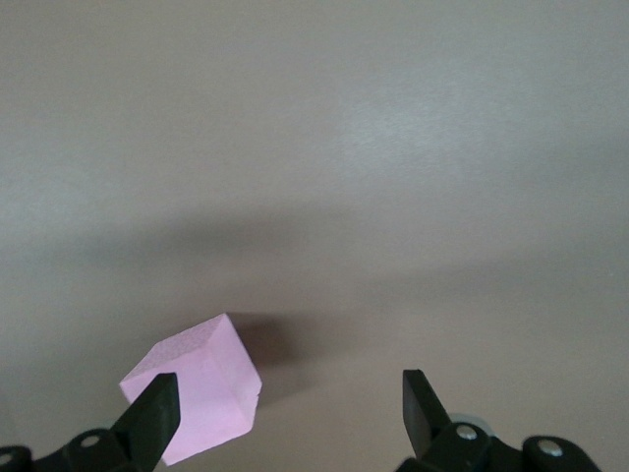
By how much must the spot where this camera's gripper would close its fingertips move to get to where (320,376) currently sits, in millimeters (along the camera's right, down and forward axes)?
(14, 48, 131)

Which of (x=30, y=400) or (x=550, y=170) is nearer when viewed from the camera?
(x=550, y=170)

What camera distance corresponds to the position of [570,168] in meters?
0.274

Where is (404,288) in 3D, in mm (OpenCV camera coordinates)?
(66, 38, 285)

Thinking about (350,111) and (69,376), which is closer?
(350,111)

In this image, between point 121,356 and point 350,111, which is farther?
point 121,356

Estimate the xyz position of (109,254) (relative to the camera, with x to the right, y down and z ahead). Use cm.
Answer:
(-15.3, 1.2, 27.8)

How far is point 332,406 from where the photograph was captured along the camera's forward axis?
0.299 meters

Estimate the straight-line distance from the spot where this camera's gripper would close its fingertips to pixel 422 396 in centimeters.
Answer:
6.0

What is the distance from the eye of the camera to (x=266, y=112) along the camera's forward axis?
0.871 feet

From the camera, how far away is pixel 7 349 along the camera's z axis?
0.944 ft

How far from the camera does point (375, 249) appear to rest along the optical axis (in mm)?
281

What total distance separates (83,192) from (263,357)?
0.180 m

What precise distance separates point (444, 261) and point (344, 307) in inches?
3.24

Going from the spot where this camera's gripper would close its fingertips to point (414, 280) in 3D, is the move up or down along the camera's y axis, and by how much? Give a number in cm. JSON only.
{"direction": "up", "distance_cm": 2.7}

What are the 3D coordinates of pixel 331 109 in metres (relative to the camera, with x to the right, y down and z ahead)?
(0.010, -0.089, 0.266)

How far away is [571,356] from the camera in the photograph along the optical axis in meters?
0.296

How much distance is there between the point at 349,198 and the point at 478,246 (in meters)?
0.103

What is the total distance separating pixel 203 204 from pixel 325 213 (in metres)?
0.088

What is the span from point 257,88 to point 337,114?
0.193 ft

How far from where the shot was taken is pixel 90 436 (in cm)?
10.3

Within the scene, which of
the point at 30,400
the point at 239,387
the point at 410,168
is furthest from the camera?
the point at 30,400

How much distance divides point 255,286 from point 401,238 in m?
0.114

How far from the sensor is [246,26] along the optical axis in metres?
0.257

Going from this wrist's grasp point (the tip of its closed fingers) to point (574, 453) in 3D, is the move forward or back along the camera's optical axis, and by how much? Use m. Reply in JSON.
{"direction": "back", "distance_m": 0.071}

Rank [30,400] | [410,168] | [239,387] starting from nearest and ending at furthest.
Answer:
[239,387]
[410,168]
[30,400]

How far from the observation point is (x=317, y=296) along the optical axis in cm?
28.5
